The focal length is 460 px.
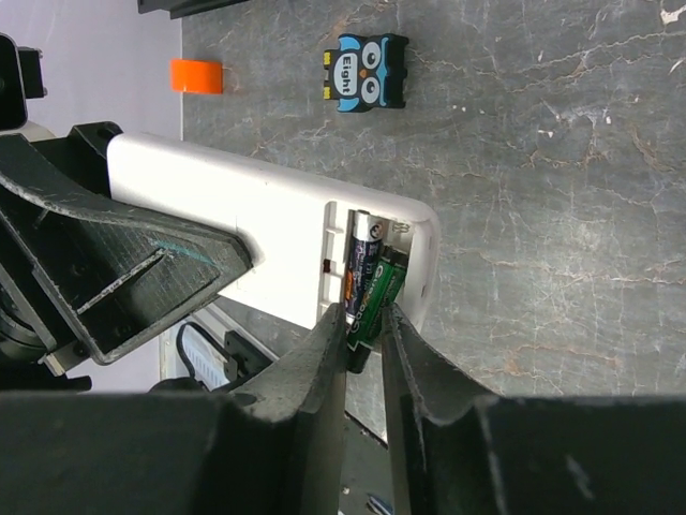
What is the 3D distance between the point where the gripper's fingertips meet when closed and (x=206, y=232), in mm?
63

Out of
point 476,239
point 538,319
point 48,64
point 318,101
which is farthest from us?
point 48,64

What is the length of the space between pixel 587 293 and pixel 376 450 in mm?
249

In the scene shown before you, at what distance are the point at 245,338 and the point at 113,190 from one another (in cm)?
39.9

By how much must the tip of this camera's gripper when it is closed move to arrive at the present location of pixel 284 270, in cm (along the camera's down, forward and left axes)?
(-1.3, 1.3, 2.7)

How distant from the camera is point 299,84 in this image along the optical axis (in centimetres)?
40.9

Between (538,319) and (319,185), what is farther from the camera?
(538,319)

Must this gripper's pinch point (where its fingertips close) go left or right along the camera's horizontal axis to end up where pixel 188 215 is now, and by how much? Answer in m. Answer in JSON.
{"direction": "left", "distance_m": 0.064}

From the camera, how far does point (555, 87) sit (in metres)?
0.252

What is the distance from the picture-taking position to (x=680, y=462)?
3.0 cm

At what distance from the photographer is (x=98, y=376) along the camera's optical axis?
72.3 cm

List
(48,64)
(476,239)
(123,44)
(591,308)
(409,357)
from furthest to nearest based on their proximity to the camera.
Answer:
1. (123,44)
2. (48,64)
3. (476,239)
4. (591,308)
5. (409,357)

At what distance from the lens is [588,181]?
248 millimetres

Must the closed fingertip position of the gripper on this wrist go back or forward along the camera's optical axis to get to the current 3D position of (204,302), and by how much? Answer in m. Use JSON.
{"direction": "forward", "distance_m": 0.025}

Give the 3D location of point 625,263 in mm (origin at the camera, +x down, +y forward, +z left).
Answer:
(3, 242, -153)

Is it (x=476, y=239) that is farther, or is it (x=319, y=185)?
(x=476, y=239)

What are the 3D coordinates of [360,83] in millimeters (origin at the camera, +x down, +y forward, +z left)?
(-125, 333, -13)

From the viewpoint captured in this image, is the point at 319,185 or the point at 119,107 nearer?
the point at 319,185

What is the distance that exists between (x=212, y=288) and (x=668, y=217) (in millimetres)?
220

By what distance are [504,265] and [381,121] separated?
0.468 feet

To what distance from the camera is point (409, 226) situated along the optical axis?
140 millimetres

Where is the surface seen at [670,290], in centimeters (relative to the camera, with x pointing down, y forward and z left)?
(1.7, 22.8, -16.9)

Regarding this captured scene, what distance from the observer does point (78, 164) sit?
216mm

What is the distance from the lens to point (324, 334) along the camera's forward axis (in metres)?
0.116

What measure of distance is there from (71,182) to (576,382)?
0.285 m

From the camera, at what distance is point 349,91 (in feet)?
1.123

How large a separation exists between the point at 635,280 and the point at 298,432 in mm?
246
